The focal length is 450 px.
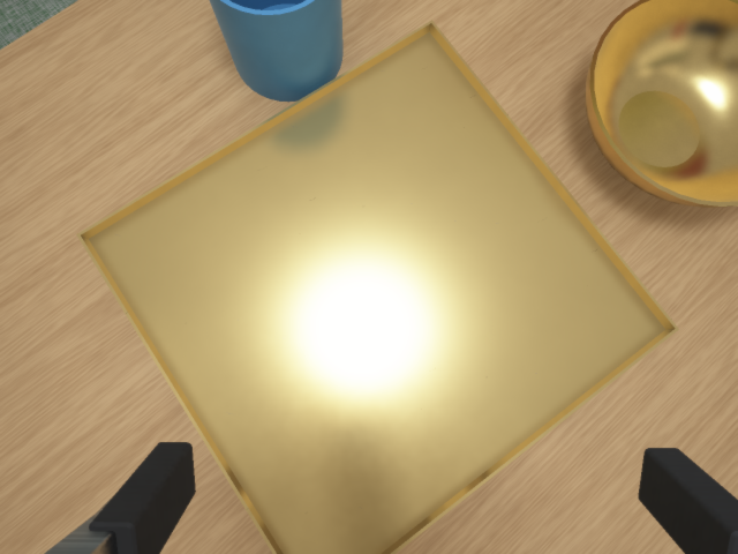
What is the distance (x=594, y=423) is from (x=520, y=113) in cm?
23.8

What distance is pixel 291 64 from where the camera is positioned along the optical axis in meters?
0.306

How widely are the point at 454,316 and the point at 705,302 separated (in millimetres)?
189

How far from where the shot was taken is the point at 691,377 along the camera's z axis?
0.323m

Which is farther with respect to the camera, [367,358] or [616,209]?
[616,209]

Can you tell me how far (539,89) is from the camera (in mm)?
359

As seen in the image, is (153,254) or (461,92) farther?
(461,92)

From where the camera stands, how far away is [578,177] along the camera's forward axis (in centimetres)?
34.7

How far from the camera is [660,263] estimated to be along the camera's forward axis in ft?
1.106

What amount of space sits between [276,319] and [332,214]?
0.087 meters

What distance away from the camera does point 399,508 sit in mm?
297

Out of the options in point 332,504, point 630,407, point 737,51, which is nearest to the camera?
point 332,504

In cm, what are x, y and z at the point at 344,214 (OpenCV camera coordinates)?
(-1.8, -4.6, 33.1)

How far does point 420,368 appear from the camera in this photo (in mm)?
314

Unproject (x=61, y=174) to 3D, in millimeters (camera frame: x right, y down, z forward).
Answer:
(-227, -75, 332)

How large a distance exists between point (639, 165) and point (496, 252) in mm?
134

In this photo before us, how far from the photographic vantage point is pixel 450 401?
0.310m
